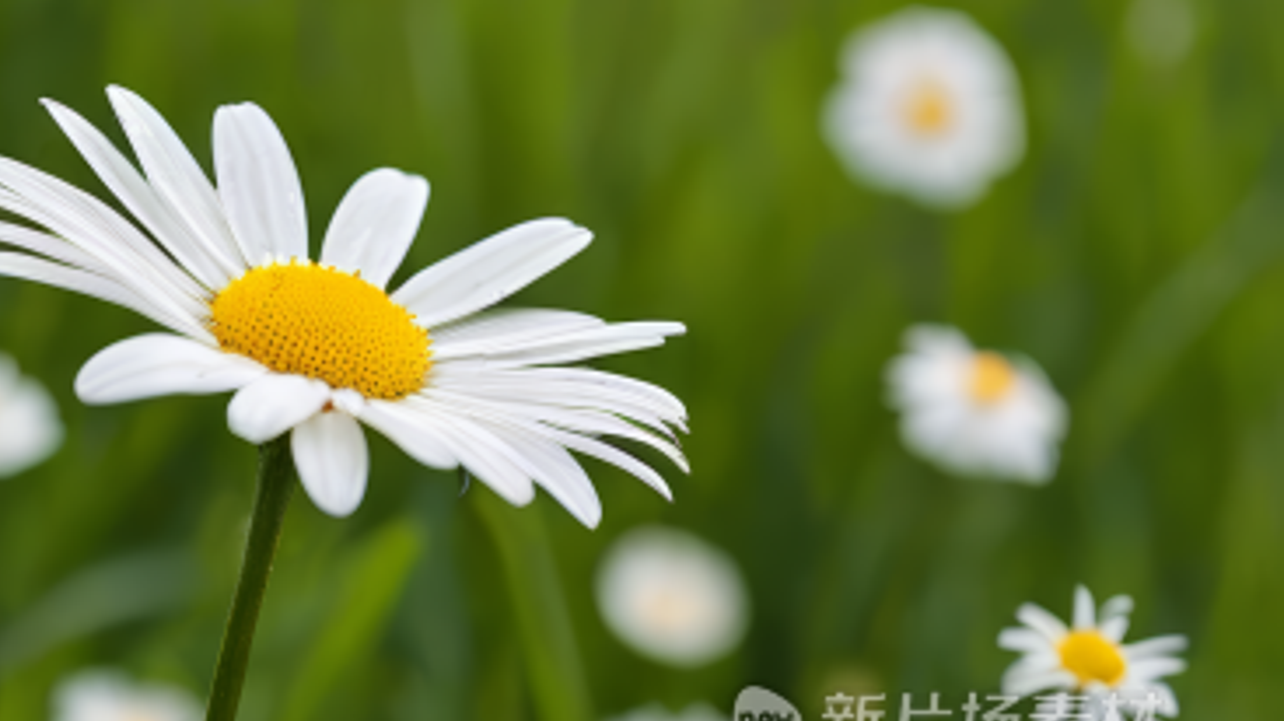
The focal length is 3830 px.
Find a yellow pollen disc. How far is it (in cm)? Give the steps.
Position in the image: (323, 327)
Edge pixels: (218, 295), (428, 362)
Apparent span = √((428 - 218)² + (362 - 295)²) = 220 px
Real span ≈ 1.5 cm
Depth = focal length × real span / apparent span = 3830 × 1.5 / 220 = 26.1 cm
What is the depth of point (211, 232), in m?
0.28
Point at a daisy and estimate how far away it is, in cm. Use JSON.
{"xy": [323, 313], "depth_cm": 26.8}
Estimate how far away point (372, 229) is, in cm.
29.1
